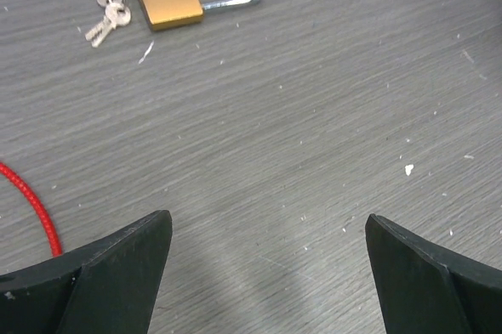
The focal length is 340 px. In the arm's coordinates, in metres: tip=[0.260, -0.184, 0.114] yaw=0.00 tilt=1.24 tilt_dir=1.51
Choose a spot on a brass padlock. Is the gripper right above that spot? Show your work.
Brass padlock: at (171, 3)
Spot straight below the gripper: (243, 251)
Error right in the image ≈ -0.071 m
Error up in the image ≈ 0.195 m
Image right, in the arm's axes = (cos(yaw), sin(yaw)) = (cos(0.00), sin(0.00)) = (1.000, 0.000)
Image up, in the arm's axes = (-sin(yaw), cos(yaw)) = (0.000, 1.000)
Move = error right * image right + error up * image up = -0.071 * (1.000, 0.000) + 0.195 * (0.000, 1.000) = (-0.071, 0.195) m
New position = tip + move = (0.260, -0.184) + (-0.071, 0.195) = (0.189, 0.011) m
Length of the move = sqrt((-0.071)^2 + 0.195^2) = 0.208 m
Lined up (within 0.02 m)? 0.208 >= 0.02, so no
